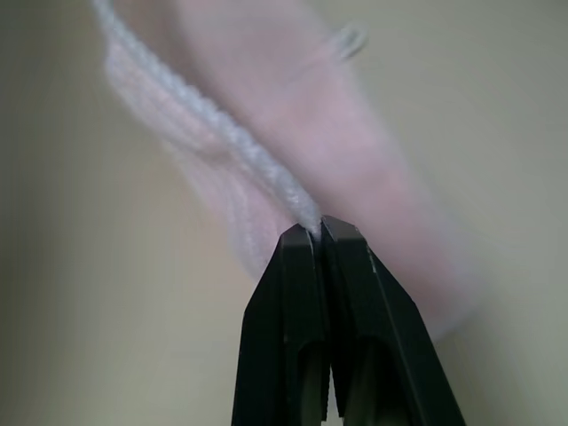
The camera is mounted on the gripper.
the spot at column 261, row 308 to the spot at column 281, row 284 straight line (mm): 6
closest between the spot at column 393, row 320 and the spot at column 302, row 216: spot at column 393, row 320
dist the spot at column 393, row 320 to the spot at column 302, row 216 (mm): 38
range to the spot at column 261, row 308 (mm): 64
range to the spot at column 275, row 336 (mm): 60
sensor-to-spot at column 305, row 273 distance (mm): 68
